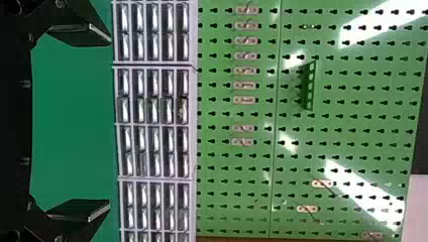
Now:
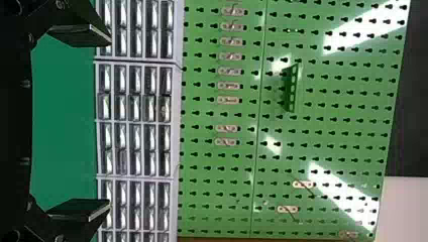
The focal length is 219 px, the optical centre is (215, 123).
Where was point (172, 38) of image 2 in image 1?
[187, 41]
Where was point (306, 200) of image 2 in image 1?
[326, 199]
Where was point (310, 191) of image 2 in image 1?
[330, 190]
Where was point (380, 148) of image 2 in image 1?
[405, 145]
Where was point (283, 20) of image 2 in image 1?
[298, 16]
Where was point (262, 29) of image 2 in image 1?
[278, 27]
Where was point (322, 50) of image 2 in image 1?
[340, 46]
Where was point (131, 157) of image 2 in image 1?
[151, 159]
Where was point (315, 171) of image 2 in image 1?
[335, 170]
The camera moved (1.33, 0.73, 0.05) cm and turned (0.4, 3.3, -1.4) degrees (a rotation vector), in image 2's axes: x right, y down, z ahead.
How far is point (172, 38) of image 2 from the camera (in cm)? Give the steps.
Match in image 1: (187, 41)
Lens distortion: small
Without the rotation = (187, 41) rotated by (-0.4, -3.3, 1.4) degrees = (176, 41)
Shift in x = 176 - 172 = 4 px, too small to triangulate
Depth: about 59.0 cm
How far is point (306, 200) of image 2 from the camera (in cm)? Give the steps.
Match in image 1: (326, 199)
Lens distortion: small
Without the rotation = (326, 199) rotated by (-0.4, -3.3, 1.4) degrees = (309, 201)
Shift in x = 309 - 306 = 3 px, too small to triangulate
Depth: about 81.9 cm
